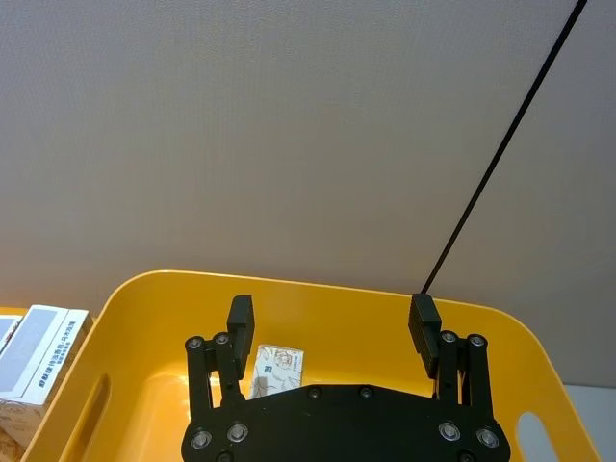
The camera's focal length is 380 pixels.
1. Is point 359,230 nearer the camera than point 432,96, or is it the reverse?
point 432,96
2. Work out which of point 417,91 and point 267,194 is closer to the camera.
point 417,91
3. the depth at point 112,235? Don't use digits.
twenty-six centimetres
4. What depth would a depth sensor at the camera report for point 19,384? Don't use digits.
twenty centimetres
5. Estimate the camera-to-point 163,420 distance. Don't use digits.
twenty-eight centimetres
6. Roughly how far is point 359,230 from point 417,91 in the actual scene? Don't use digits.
ten centimetres
